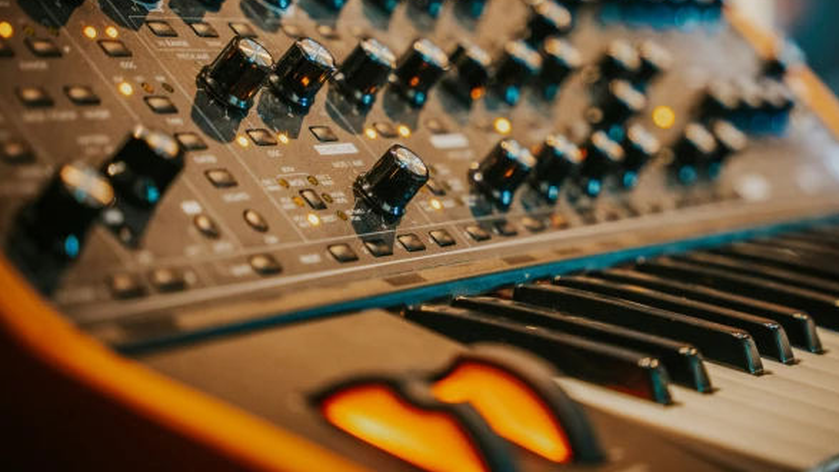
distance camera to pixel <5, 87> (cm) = 37
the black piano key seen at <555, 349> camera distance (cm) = 40
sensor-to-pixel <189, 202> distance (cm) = 39
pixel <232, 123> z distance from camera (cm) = 42
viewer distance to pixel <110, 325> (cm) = 35
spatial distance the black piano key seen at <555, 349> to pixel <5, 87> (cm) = 16
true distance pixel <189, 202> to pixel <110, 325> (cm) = 5
